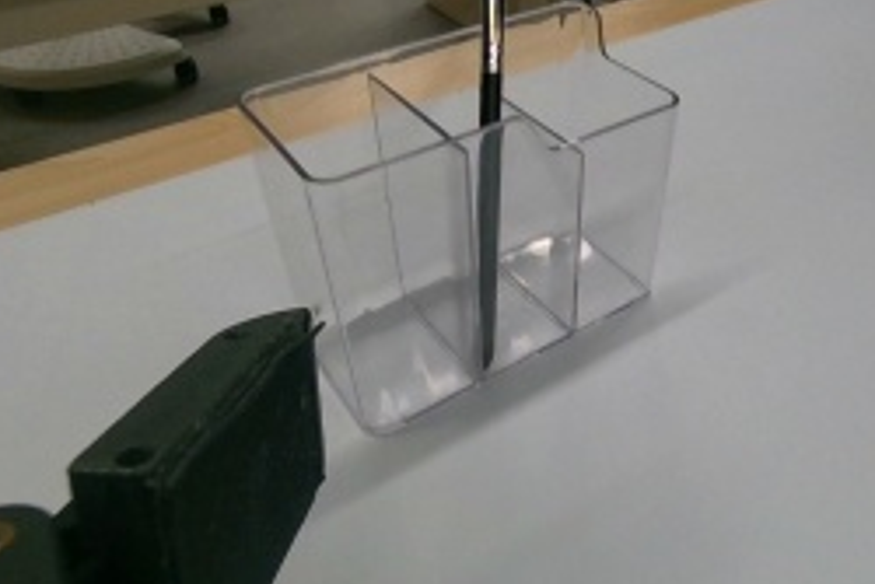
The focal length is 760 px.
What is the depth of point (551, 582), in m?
0.21
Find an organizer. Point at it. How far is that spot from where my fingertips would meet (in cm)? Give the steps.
Where the fingertips would meet: at (598, 353), depth ≈ 11.4 cm
Organizer: at (589, 155), depth ≈ 23.6 cm
Ahead = object depth − fingertip depth = 23.6 − 11.4 = 12.2 cm
Right of the fingertips ≈ 0.8 cm
Down from the fingertips ≈ -5.3 cm
Straight-line distance = √(ahead² + right² + down²) = √(12.2² + 0.8² + (-5.3)²) = 13.3 cm
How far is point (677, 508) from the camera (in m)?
0.23
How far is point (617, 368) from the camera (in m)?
0.28
